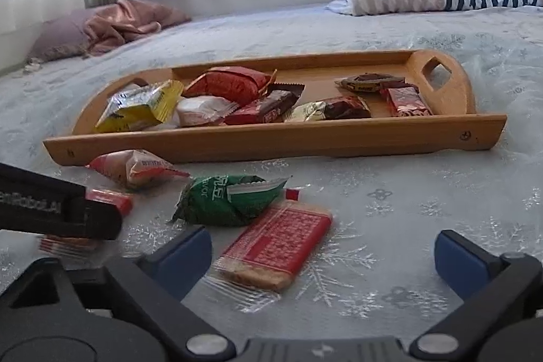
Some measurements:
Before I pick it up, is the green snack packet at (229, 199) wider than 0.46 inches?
Yes.
